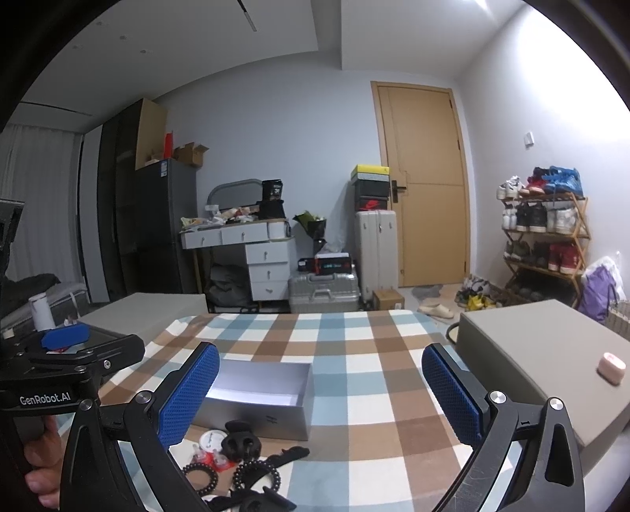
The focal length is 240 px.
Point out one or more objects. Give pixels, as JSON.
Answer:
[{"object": "gray box", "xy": [259, 401]}]

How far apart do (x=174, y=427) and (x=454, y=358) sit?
471 mm

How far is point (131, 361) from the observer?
0.366ft

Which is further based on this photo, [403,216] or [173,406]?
[403,216]

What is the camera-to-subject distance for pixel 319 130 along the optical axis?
2.038 metres

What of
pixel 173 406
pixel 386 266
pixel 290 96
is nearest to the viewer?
pixel 173 406

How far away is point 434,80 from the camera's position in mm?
1813

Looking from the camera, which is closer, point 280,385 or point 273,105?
point 280,385

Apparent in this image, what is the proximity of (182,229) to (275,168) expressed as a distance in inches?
41.20

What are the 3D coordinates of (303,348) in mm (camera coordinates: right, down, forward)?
(-39, 160, 504)

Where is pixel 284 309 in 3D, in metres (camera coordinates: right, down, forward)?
(-0.310, 0.293, 1.956)

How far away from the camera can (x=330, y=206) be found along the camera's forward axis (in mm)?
2199

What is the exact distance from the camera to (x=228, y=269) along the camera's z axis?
213.3 cm

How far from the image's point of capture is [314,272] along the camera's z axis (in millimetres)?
1692

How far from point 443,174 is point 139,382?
2621mm

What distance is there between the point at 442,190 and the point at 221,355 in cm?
237.1

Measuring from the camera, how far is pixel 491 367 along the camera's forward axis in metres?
0.324

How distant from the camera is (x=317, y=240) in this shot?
2.100 meters
